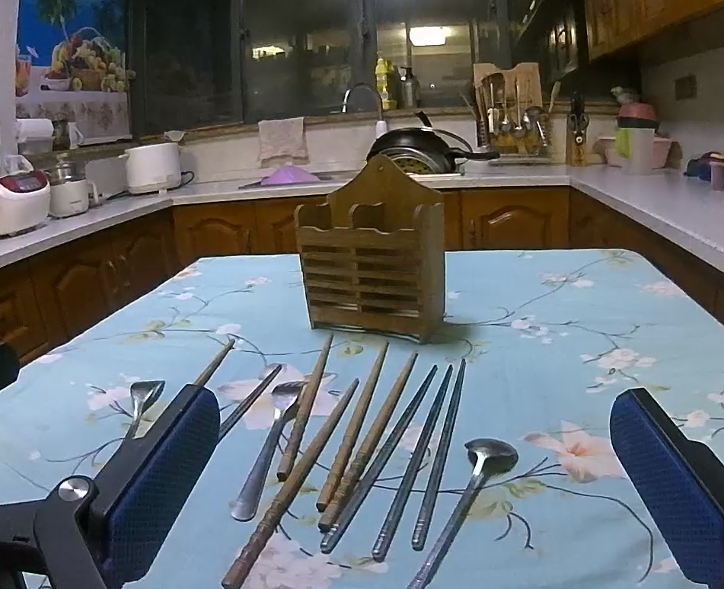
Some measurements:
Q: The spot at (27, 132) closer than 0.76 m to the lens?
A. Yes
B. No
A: B
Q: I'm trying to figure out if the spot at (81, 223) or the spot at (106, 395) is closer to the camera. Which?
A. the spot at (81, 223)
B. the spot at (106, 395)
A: B
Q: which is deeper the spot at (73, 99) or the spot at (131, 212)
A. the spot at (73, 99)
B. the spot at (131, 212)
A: A
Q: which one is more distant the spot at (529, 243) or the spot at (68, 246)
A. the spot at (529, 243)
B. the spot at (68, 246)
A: A
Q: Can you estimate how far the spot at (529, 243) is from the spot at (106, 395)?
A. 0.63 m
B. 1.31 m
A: B
